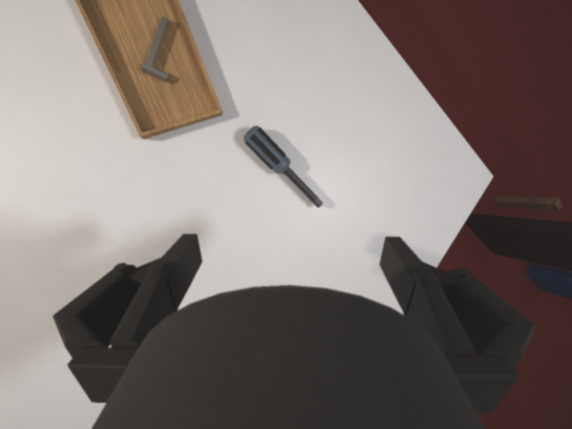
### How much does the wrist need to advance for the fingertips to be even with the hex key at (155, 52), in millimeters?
roughly 135 millimeters

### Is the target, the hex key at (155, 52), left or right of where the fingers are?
left

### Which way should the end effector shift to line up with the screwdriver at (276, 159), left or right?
left

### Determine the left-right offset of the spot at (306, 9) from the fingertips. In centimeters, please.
right: 1.3 centimeters

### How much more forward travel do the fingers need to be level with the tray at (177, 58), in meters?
roughly 0.146 meters

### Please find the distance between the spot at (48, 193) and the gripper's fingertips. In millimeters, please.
roughly 209 millimeters

